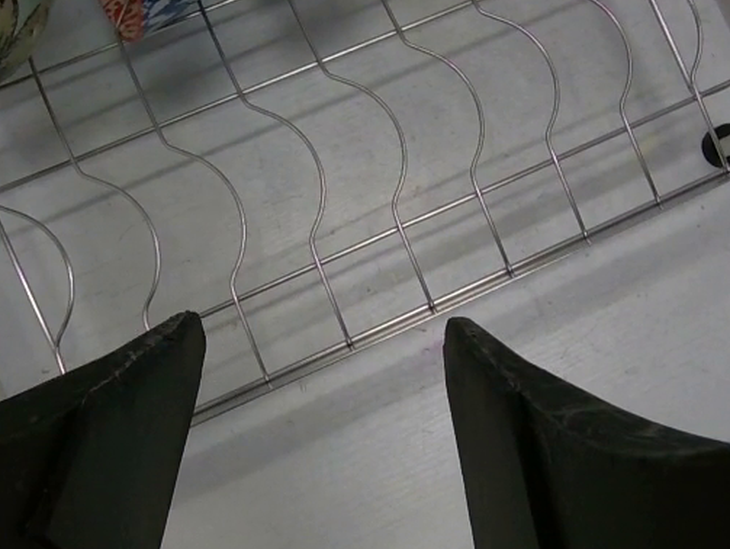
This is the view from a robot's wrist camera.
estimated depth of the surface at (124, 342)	275mm
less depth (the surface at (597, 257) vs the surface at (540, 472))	The surface at (540, 472)
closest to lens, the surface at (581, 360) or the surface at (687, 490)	The surface at (687, 490)
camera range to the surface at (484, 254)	298mm
